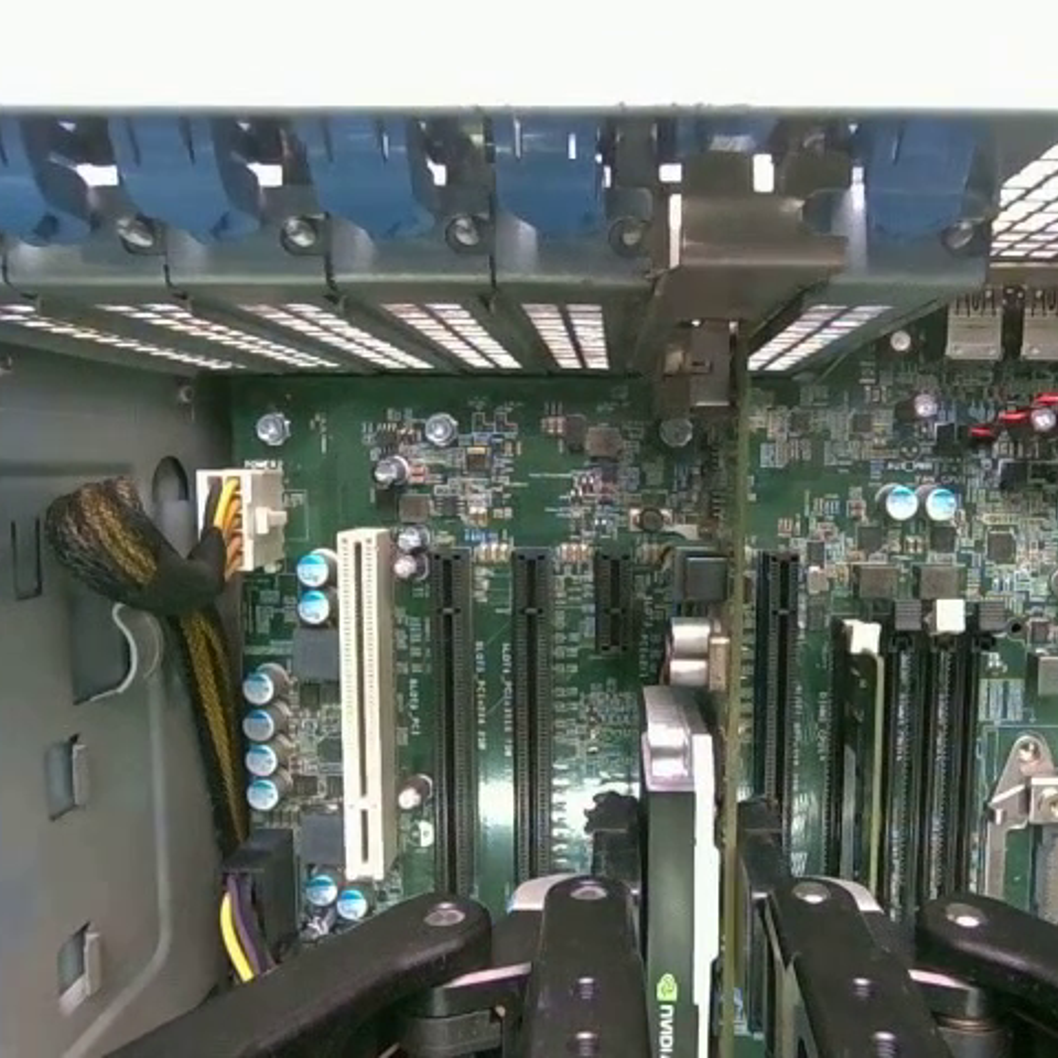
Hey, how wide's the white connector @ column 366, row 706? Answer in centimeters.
1.3cm
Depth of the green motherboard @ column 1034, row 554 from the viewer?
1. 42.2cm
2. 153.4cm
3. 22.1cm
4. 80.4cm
3
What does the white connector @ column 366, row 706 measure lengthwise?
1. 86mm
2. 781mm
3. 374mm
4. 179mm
1
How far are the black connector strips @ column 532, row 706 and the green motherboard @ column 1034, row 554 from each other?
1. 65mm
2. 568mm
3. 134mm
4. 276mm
3
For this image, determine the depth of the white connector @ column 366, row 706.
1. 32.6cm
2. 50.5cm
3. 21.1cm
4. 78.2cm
3
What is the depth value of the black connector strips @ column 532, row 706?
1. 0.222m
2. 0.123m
1
